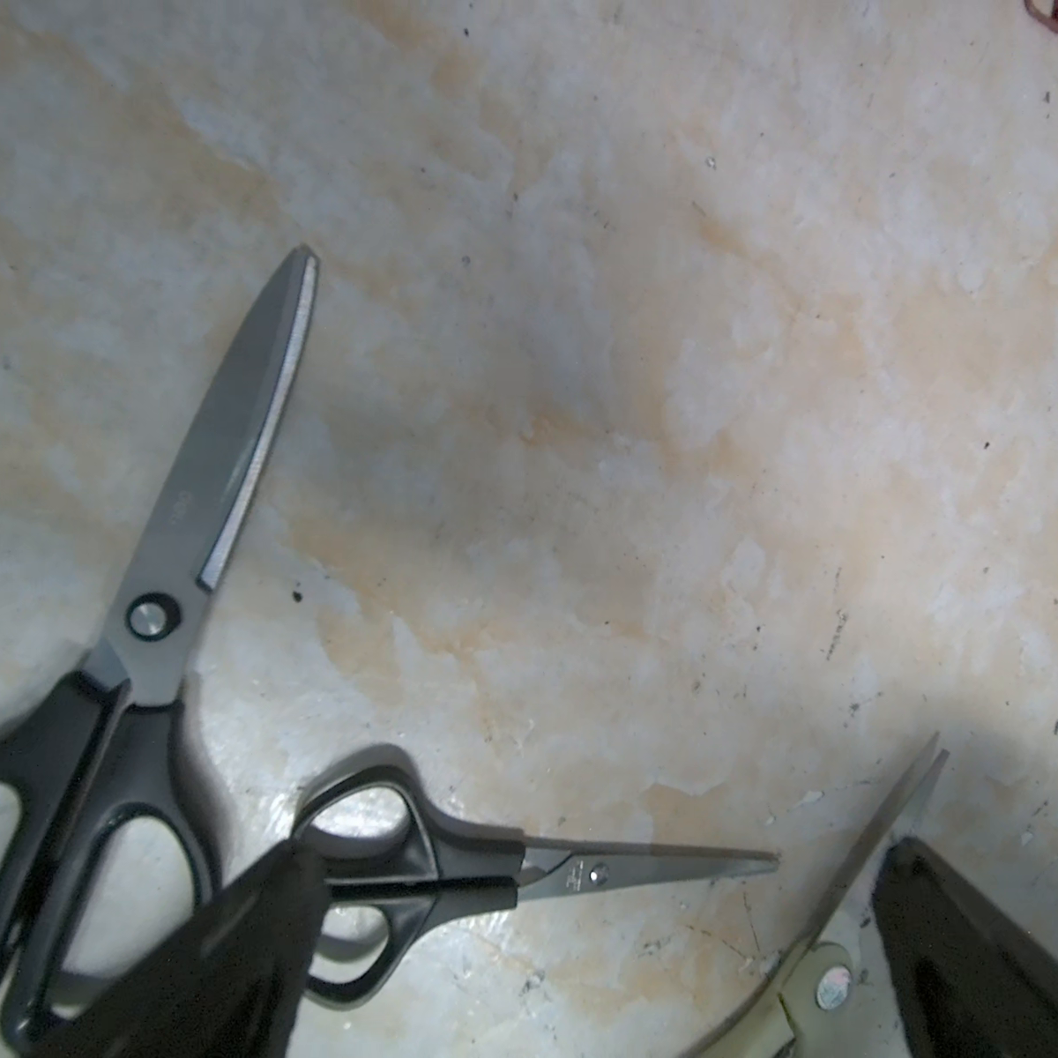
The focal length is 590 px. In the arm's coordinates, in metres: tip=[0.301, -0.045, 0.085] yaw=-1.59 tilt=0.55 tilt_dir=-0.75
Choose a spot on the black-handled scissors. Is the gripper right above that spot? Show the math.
Black-handled scissors: at (87, 762)
Going straight down, the gripper lands at: (517, 707)
Error right in the picture ~ -0.092 m
Error up in the picture ~ 0.003 m
Picture right, in the arm's axes = (cos(yaw), sin(yaw)) = (cos(-1.59), sin(-1.59)) = (-0.019, -1.000)
Picture up, in the arm's axes = (-sin(yaw), cos(yaw)) = (1.000, -0.019)
Move = error right * picture right + error up * picture up = -0.092 * (-0.019, -1.000) + 0.003 * (1.000, -0.019) = (0.005, 0.092) m
Goal = tip + move = (0.301, -0.045) + (0.005, 0.092) = (0.306, 0.047) m
Length of the move = sqrt(0.005**2 + 0.092**2) = 0.092 m
Lined up (within 0.02 m)? 0.092 >= 0.02, so no
